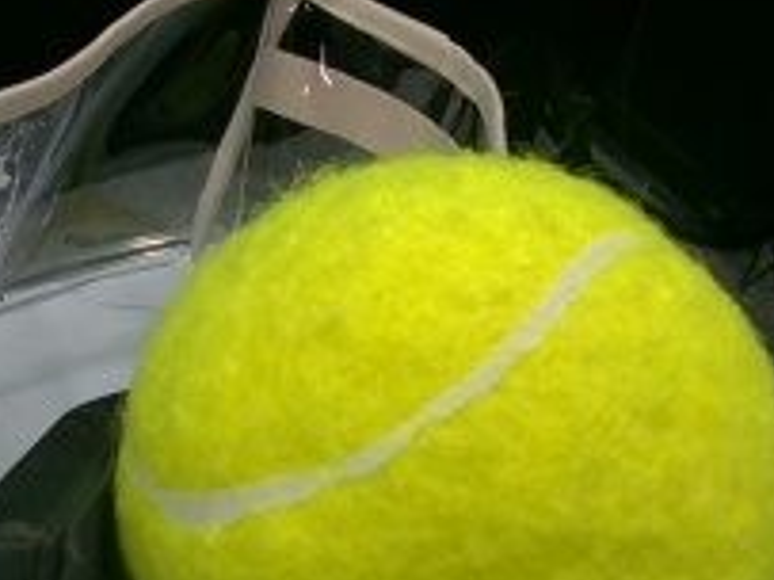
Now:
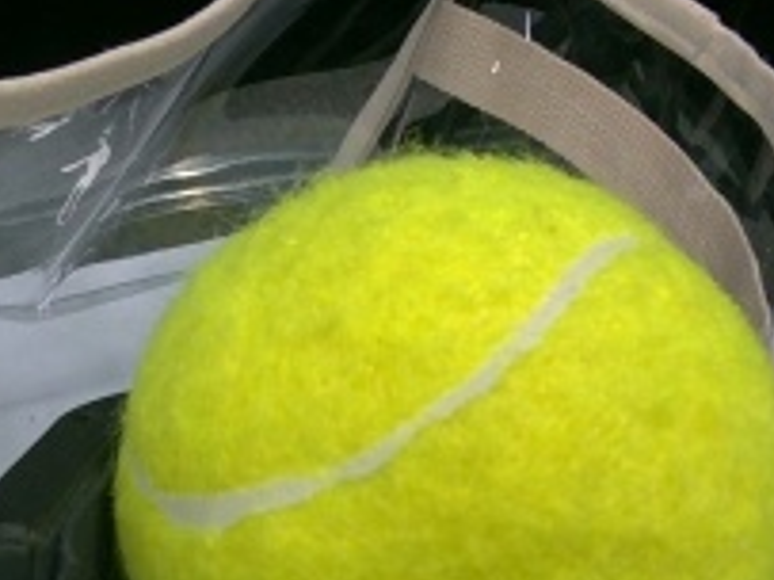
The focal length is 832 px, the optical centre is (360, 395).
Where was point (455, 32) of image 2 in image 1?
[280, 70]
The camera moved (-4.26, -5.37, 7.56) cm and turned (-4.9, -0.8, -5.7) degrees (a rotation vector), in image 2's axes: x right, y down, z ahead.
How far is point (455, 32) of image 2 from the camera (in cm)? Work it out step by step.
Match in image 1: (280, 70)
Lens distortion: small
With the camera's turn undone = (280, 70) rotated by (4.9, 0.8, 5.7) degrees = (326, -21)
Parallax in x = 326 - 455 = -129 px
Pixels from centre = 326 - 360 = -34 px
Depth = (focal length × move right - pixels from centre × move ahead) / parallax = (832 × (-4.26) - (-34) × 7.56) / (-129) = (-3544.32 - (-257.04)) / (-129) = -3287.28 / (-129) = 25.5 cm
